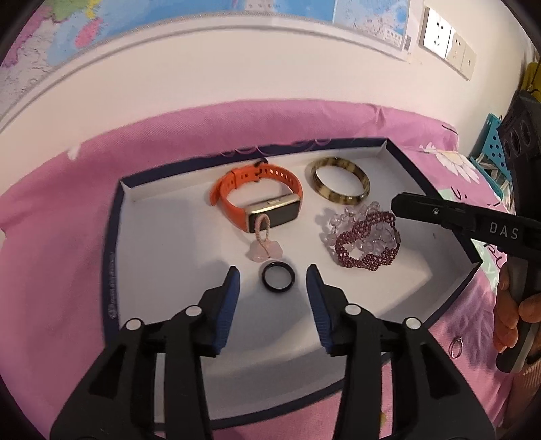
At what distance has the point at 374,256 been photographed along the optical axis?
0.148 meters

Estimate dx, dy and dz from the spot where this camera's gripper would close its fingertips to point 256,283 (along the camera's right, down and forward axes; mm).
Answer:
(-10, 8, 2)

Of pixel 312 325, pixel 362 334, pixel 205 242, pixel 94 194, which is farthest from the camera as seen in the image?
pixel 94 194

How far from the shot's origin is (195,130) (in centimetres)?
20.6

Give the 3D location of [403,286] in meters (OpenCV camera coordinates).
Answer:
(0.105, 0.055, 0.137)

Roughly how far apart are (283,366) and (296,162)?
173 millimetres

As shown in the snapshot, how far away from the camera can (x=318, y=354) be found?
0.352 feet

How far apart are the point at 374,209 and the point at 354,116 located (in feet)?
0.544

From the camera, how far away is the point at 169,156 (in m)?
0.212

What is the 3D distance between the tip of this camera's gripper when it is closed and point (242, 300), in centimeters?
2.6

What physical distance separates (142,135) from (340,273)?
24.0 cm

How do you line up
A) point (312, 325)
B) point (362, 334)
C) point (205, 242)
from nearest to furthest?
point (362, 334) < point (312, 325) < point (205, 242)

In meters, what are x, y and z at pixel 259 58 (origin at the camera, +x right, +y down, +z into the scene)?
(-0.014, -0.179, 0.182)

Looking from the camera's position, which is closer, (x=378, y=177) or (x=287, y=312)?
(x=287, y=312)

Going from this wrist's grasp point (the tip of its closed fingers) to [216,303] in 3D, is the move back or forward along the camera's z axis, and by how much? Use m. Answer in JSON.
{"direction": "back", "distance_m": 0.047}

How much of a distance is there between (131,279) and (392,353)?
164 millimetres

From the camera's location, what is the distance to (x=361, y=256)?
0.490 ft

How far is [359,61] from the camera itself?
0.681 ft

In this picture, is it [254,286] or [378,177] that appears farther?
[378,177]

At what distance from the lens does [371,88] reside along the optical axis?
0.247m

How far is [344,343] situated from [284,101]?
9.91 inches

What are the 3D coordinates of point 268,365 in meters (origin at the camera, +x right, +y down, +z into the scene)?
(-0.002, 0.087, 0.102)

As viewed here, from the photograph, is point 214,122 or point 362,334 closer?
point 362,334

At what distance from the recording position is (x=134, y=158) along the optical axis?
19.6cm

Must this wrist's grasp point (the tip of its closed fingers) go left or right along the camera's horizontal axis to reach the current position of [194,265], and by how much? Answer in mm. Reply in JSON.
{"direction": "left", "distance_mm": 54}

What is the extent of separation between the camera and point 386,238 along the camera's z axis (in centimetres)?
15.3

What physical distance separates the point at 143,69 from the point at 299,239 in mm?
233
